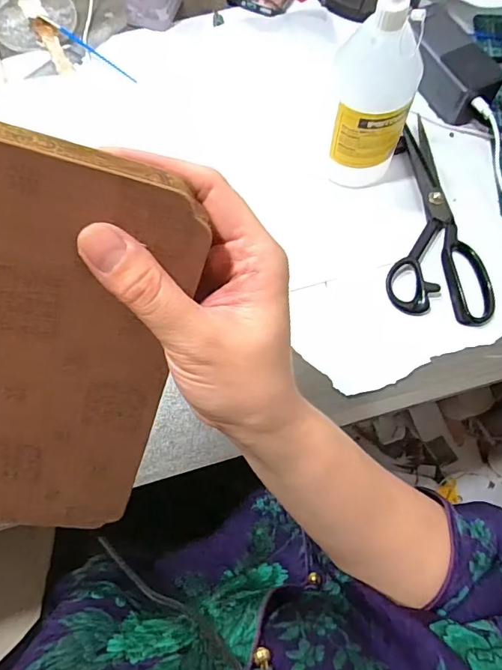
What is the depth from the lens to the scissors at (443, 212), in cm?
49.0
